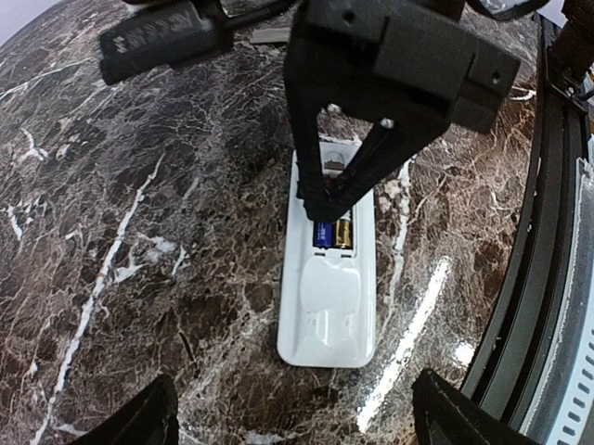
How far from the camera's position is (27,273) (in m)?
0.169

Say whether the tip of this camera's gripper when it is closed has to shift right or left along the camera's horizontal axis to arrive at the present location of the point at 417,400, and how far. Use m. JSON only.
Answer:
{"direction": "right", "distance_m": 0.040}

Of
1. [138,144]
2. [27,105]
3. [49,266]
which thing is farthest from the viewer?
[27,105]

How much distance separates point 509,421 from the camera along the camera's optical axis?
5.37 inches

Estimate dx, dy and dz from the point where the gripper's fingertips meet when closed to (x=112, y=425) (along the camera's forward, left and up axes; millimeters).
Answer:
(-34, 45, 5)

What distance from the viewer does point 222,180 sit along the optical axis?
201 millimetres

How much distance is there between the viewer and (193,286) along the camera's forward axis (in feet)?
0.564

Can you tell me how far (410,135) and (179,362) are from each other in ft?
0.514

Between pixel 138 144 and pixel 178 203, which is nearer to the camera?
pixel 178 203

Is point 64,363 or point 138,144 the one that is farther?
point 138,144

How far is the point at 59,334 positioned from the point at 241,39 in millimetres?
287

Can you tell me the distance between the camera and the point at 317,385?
0.497 ft

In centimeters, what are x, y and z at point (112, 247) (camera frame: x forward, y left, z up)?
(18.0, 11.1, -1.5)

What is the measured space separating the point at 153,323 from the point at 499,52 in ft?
0.639

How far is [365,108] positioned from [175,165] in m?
0.145

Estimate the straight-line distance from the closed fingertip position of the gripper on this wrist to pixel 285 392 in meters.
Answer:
0.066

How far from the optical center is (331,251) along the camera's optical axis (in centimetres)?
16.0

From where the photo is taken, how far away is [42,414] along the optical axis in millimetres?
132

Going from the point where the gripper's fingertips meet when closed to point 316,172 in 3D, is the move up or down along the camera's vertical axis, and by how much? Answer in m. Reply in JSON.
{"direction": "up", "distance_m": 0.076}

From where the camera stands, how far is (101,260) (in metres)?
0.176

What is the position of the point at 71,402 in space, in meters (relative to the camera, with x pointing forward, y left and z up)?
(0.138, 0.130, -0.107)

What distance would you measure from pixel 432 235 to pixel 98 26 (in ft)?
1.402

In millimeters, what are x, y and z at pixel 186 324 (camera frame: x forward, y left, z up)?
(163, 57, -55)

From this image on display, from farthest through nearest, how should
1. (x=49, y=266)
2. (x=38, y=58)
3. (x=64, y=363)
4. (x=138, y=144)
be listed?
(x=38, y=58), (x=138, y=144), (x=49, y=266), (x=64, y=363)

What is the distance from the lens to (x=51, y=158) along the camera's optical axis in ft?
0.686

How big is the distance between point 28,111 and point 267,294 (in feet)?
0.993
